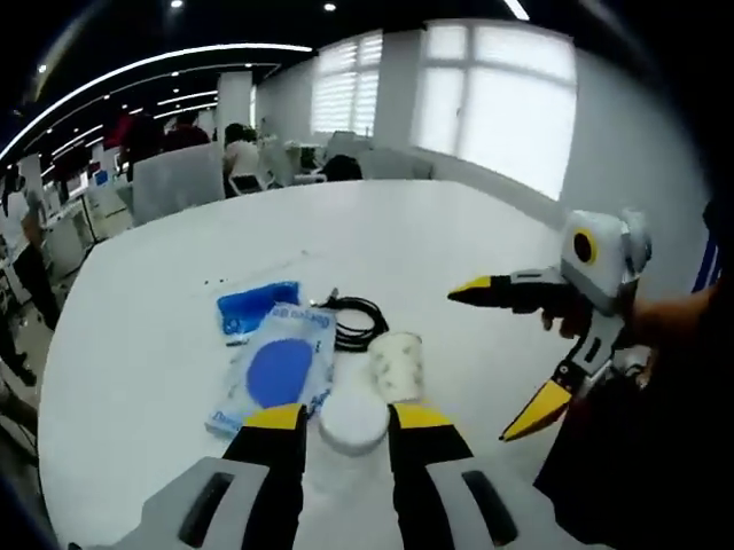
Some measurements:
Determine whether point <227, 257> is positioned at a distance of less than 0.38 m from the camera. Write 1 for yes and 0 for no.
0

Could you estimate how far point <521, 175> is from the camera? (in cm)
Roughly 164.6 cm.

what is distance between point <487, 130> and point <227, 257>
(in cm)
My estimate is 244.2 cm.

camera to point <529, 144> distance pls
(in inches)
The camera is 57.6 in from point <529, 144>.

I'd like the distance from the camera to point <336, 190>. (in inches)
It's 38.2 in away.

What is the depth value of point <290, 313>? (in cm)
Approximately 36.0 cm.

